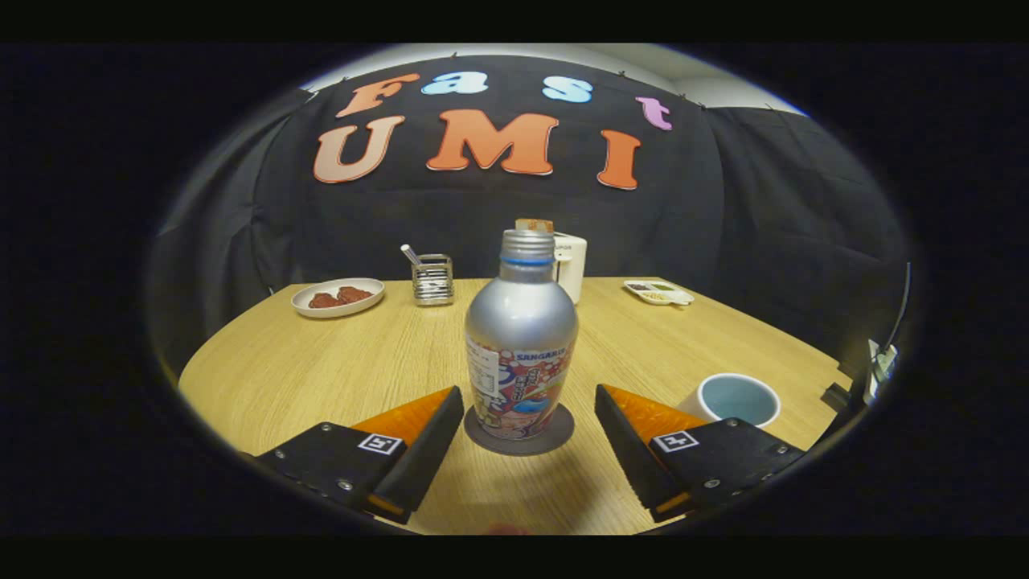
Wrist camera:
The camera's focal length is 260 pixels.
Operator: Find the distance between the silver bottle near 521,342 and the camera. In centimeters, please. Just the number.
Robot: 15.2
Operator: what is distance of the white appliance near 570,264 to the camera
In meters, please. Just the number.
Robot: 0.500
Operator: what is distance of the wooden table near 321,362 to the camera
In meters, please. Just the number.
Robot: 0.295
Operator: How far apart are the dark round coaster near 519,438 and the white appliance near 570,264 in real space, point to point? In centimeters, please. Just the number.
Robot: 38.1
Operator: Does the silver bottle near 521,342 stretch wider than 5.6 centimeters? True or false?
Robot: true
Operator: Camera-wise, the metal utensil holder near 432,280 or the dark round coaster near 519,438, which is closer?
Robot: dark round coaster
